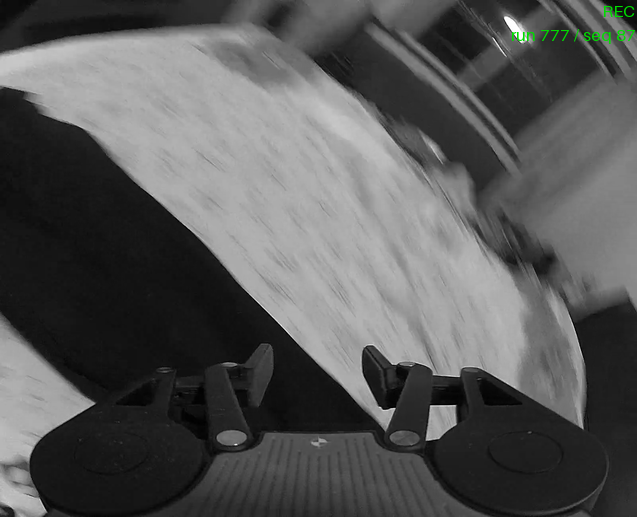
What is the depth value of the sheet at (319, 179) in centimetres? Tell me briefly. About 53.4 cm.
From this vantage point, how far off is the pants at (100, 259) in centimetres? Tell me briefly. Approximately 21.7 cm.
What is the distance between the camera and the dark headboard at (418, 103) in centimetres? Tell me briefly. Close to 167.5 cm.
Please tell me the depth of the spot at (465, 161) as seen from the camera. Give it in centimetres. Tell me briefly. Around 172.8 cm.
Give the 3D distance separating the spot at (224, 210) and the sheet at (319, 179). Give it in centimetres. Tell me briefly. approx 23.0 cm
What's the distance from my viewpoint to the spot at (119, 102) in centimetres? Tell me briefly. About 32.9 cm from the camera.
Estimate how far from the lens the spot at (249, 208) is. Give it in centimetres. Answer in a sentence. The camera is 39.5 cm from the spot at (249, 208).
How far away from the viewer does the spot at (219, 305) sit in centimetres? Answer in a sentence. It's about 27.3 cm away.
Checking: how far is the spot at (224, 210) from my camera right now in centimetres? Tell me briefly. 36.4 cm from the camera.
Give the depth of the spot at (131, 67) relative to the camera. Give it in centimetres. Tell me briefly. Estimated at 38.3 cm.
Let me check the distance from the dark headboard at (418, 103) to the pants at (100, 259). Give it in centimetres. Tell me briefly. Around 205.6 cm, point to point.
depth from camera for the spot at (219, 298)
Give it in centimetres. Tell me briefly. 27.7 cm or so.
